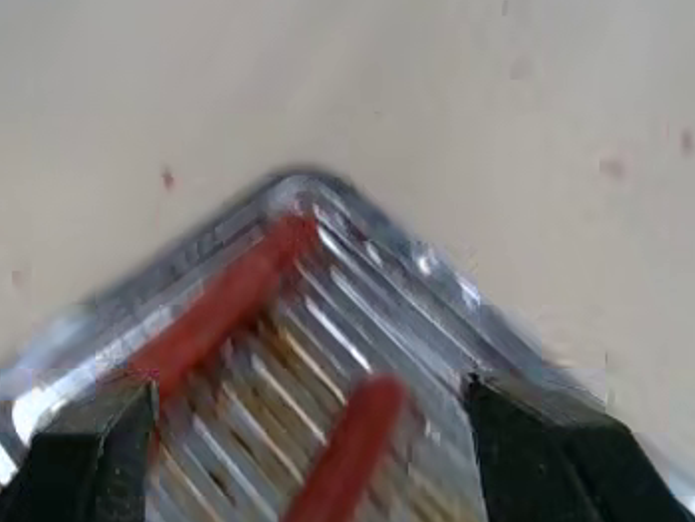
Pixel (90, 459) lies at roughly 6.9 centimeters from the camera.
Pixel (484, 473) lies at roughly 9.9 centimeters from the camera.
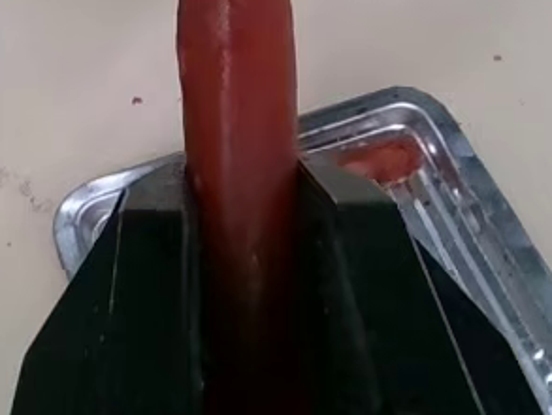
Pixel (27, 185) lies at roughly 24.0 centimeters from the camera.
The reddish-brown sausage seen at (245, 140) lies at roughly 8.6 centimeters from the camera.
